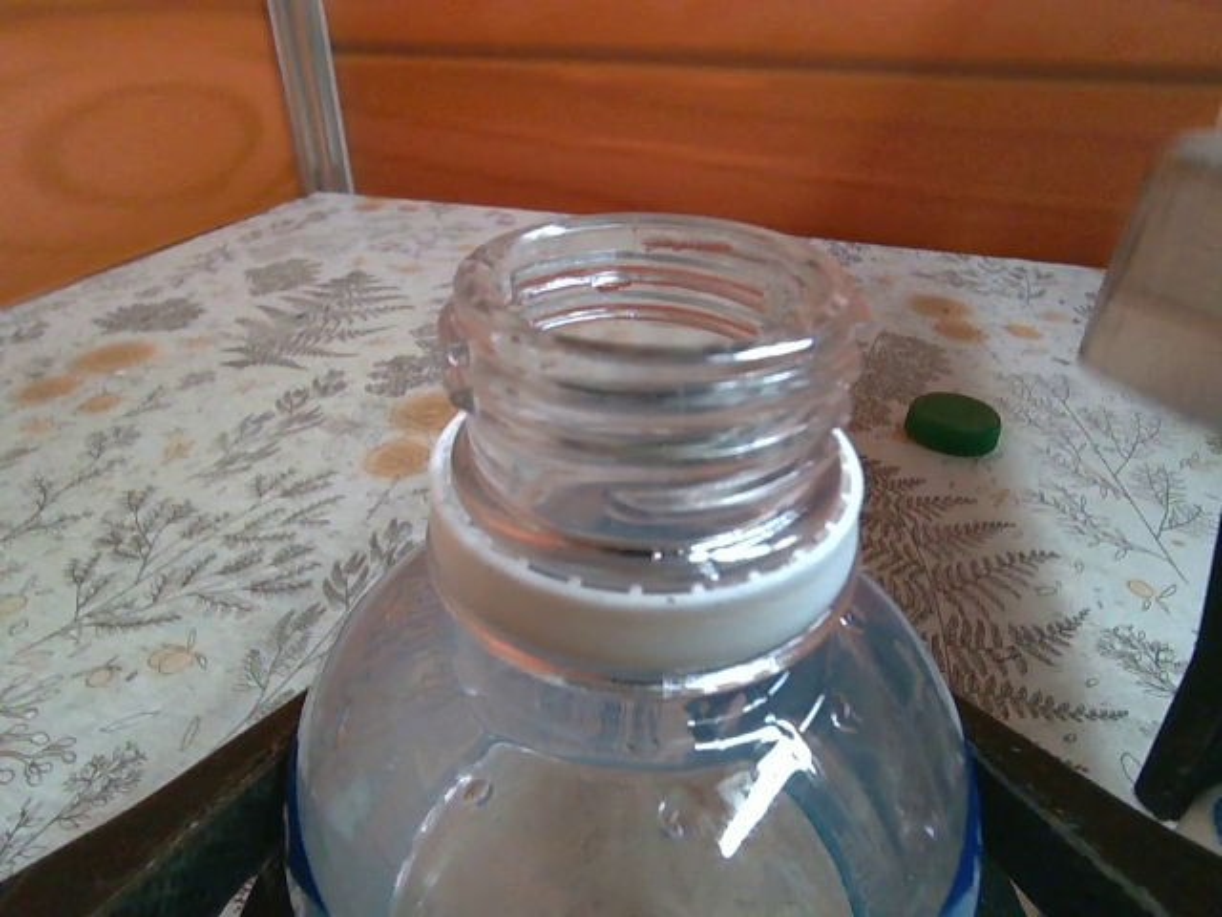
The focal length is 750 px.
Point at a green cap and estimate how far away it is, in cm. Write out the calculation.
Location: (948, 421)
Opposite edges: (908, 416), (998, 431)
Apparent span = sqrt((998 - 908)^2 + (431 - 416)^2) = 91 px
Real span ≈ 3.8 cm
Depth = focal length * real span / apparent span = 750 * 3.8 / 91 = 31.3 cm
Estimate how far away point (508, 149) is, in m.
0.686
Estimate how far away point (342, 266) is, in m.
0.528
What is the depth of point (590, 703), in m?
0.079
